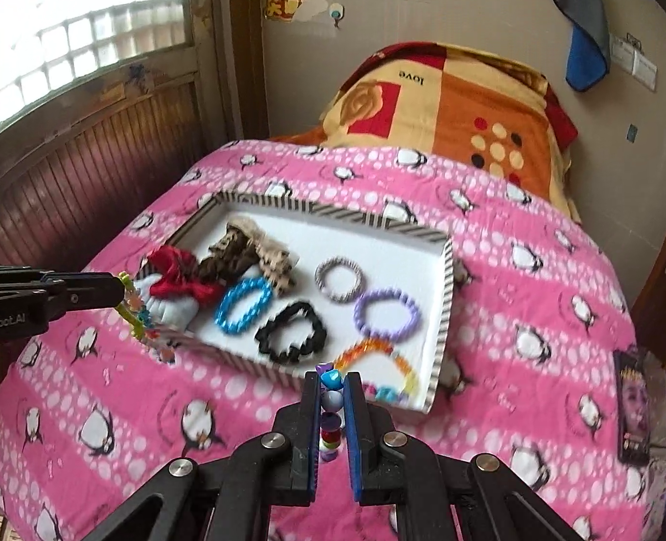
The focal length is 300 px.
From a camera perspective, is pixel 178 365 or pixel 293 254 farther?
pixel 293 254

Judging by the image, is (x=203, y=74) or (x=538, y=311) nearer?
(x=538, y=311)

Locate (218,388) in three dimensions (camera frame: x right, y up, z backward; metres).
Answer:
(-0.102, -0.104, -0.237)

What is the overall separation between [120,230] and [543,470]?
0.796m

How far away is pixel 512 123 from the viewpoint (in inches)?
18.77

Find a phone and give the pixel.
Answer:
(635,404)

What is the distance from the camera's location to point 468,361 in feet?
0.860

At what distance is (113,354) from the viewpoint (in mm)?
254

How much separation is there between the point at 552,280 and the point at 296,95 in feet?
2.566

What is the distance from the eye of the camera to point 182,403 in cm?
22.3

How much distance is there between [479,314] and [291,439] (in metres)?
0.292

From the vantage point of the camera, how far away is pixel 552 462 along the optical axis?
7.03 inches

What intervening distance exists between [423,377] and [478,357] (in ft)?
0.229

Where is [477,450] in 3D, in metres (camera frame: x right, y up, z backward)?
(0.126, -0.149, -0.199)

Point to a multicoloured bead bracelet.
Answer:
[331,401]

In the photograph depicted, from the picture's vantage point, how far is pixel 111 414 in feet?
0.669

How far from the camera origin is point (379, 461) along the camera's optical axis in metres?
0.064

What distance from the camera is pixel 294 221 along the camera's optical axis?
0.406 meters
